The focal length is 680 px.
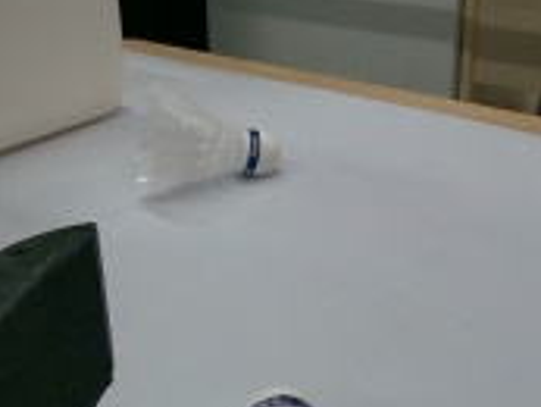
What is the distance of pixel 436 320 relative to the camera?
265mm

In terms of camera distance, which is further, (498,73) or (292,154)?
(498,73)

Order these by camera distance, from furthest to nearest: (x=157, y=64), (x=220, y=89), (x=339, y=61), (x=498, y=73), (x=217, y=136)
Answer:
1. (x=339, y=61)
2. (x=498, y=73)
3. (x=157, y=64)
4. (x=220, y=89)
5. (x=217, y=136)

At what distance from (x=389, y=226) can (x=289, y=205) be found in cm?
5.8

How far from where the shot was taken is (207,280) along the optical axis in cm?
30.4

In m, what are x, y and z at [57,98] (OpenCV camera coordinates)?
(-0.137, -0.069, 0.465)

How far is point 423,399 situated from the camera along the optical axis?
22.6 cm

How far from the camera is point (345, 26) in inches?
66.40

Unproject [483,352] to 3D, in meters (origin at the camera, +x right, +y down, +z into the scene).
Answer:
(0.080, 0.056, 0.246)

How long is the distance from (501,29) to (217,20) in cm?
79.8

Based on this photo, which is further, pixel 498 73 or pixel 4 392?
pixel 498 73

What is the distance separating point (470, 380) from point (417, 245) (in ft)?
0.320

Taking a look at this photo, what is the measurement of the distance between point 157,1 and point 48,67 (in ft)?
3.958

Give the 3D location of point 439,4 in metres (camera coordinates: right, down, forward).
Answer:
(0.390, -0.457, 1.526)

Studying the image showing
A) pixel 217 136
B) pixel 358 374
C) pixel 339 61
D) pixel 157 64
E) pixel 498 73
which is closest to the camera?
pixel 358 374

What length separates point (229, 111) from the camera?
513 mm

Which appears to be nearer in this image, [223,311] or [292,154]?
[223,311]

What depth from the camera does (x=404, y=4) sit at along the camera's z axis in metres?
1.575

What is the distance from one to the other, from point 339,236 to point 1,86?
9.19 inches

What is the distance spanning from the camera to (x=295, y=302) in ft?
0.932

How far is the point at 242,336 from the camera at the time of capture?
266mm

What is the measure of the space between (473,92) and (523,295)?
141.8cm

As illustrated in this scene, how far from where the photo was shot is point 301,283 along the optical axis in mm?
297
